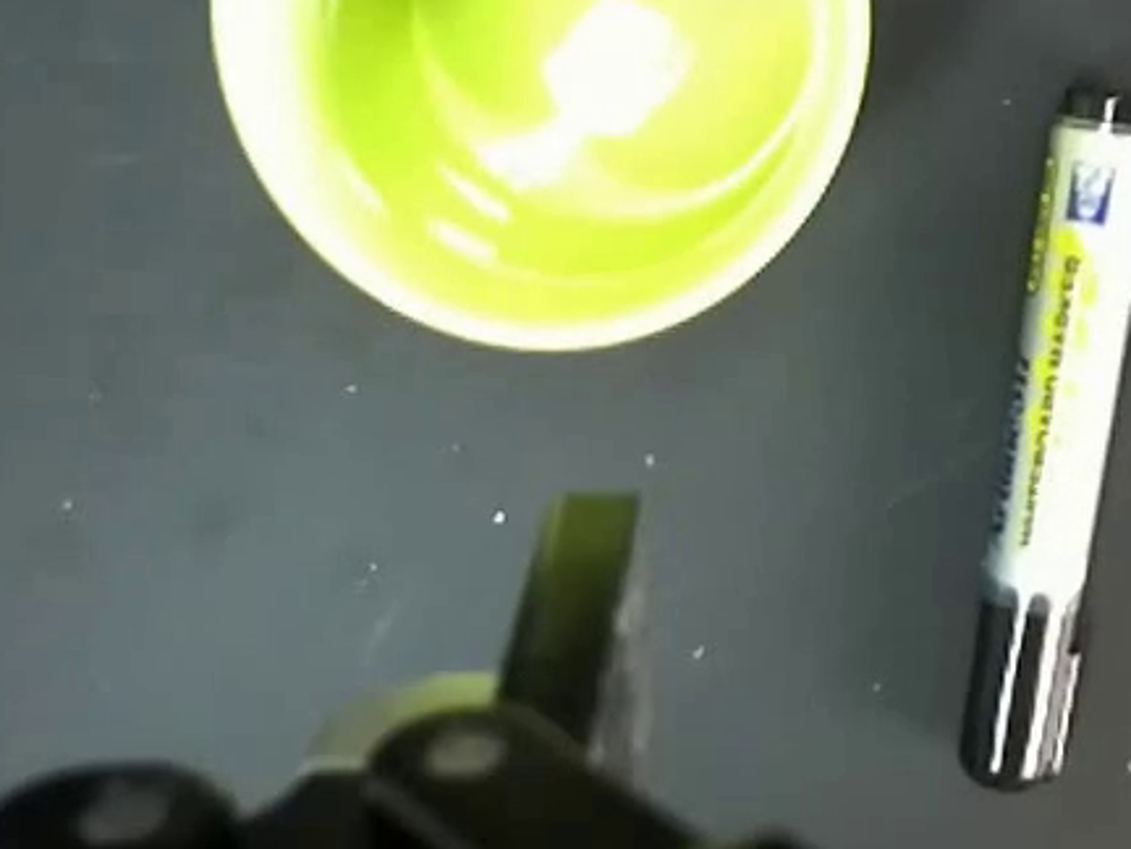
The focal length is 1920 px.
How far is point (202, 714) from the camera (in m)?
0.375
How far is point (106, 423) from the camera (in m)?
0.364
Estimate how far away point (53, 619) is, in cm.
37.2
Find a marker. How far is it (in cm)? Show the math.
Position in the image: (1108, 121)
Endpoints: (1005, 786), (1112, 92)
Span in pixels = sqrt((1112 - 1005)^2 + (786 - 92)^2) = 702 px
Actual span: about 12.7 cm
Depth = focal length * actual span / span in pixels = 1920 * 12.7 / 702 = 34.7 cm
